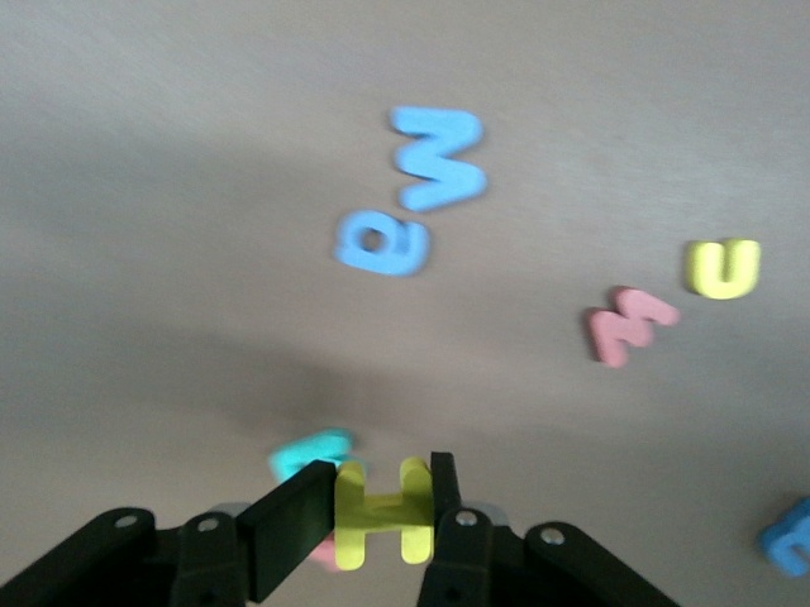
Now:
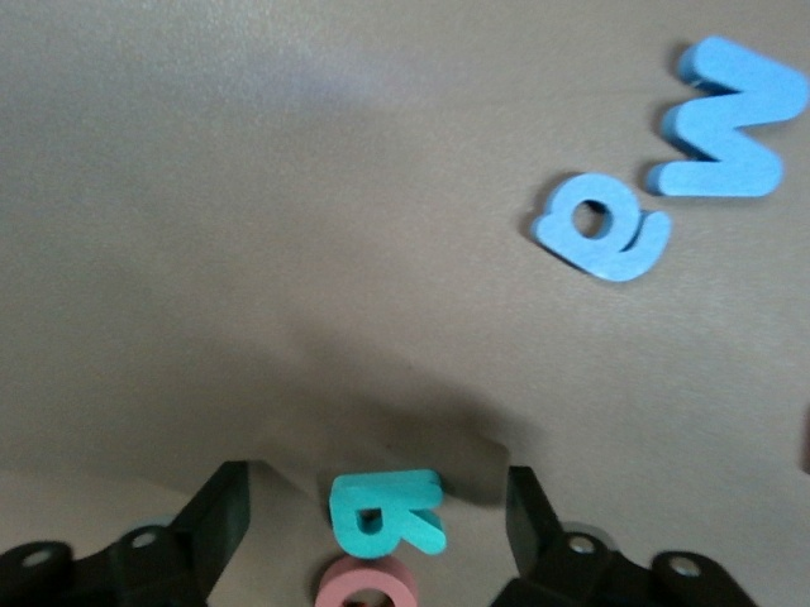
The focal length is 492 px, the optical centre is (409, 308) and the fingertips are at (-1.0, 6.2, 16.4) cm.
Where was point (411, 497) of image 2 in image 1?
[327, 449]
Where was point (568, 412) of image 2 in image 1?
[413, 363]
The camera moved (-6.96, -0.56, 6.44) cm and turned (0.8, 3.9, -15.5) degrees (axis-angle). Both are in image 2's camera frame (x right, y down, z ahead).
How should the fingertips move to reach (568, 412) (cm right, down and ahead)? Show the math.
Match in image 1: (413, 363)
Lens distortion: small
With the camera's turn undone = (413, 363) rotated by (-0.8, -3.9, 15.5) degrees = (364, 365)
Disparity in x = 364 - 568 = -204 px
Pixels from centre = 364 - 409 = -45 px
Depth = (focal length * move right - pixels from centre * move ahead) / disparity = (492 * (-6.96) - (-45) * 6.44) / (-204) = (-3424.32 - (-289.8)) / (-204) = -3134.52 / (-204) = 15.4 cm
Right of the camera = (x - centre x) * depth / focal length = (568 - 409) * 15.4 / 492 = 5.0 cm
Down from the camera = (y - centre y) * depth / focal length = (412 - 308) * 15.4 / 492 = 3.3 cm
Offset = (right, down, depth) - fingertips = (5.0, 3.3, 15.4) - (-1.0, 6.2, 16.4) = (6.0, -2.9, -1.0) cm
Would the fingertips close on that exact spot? no
